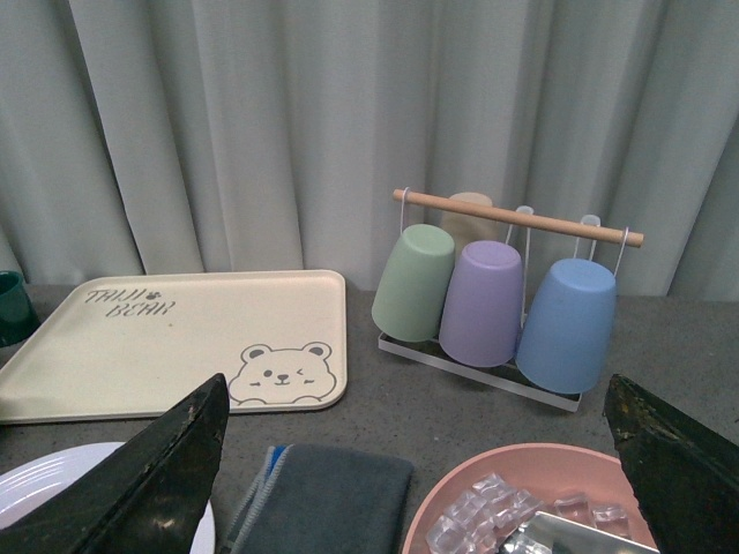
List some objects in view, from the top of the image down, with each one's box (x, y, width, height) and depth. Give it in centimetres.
- beige cup: [440, 192, 58, 67]; 52.3 cm
- green cup: [372, 224, 83, 118]; 45.4 cm
- purple cup: [439, 240, 84, 127]; 42.4 cm
- blue cup: [515, 259, 102, 135]; 39.3 cm
- cream bear tray: [0, 270, 346, 152]; 55.4 cm
- green cup: [0, 271, 39, 76]; 56.6 cm
- white plate: [0, 442, 216, 112]; 36.7 cm
- pink bowl: [402, 443, 254, 111]; 31.3 cm
- dark gray folded cloth: [218, 444, 194, 110]; 36.4 cm
- clear plastic ice cube: [472, 473, 44, 29]; 30.1 cm
- clear plastic ice cube: [513, 489, 31, 34]; 29.2 cm
- clear plastic ice cube: [445, 491, 41, 38]; 29.3 cm
- clear plastic ice cube: [553, 493, 41, 33]; 30.7 cm
- clear plastic ice cube: [494, 508, 27, 30]; 28.7 cm

